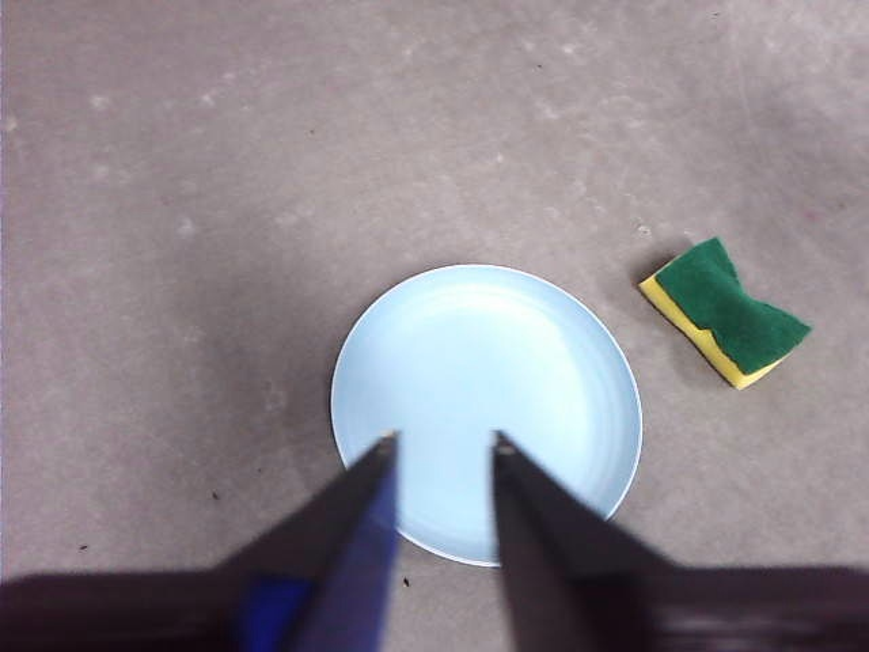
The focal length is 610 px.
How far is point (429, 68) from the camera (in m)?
0.565
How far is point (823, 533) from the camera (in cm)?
41.4
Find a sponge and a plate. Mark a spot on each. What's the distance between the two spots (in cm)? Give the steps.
Sponge: pixel (743, 333), depth: about 43.7 cm
Plate: pixel (469, 352), depth: about 43.5 cm
Offset across the image: about 19.4 cm
Depth offset = 43.7 - 43.5 = 0.2 cm
Distance = sqrt(offset across the image^2 + depth offset^2) = sqrt(19.4^2 + 0.2^2) = 19.4 cm
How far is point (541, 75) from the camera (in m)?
0.581
